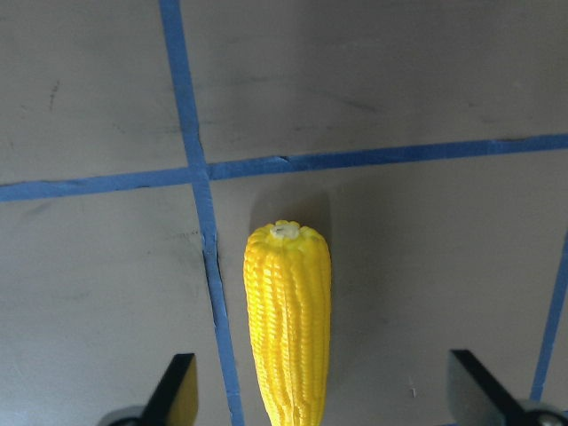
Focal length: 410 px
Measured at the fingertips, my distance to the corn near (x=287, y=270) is 2.6in.
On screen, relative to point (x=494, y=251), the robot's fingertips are lower.
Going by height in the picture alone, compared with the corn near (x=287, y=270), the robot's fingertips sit lower.
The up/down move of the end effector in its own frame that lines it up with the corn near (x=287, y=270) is 0.9in up.
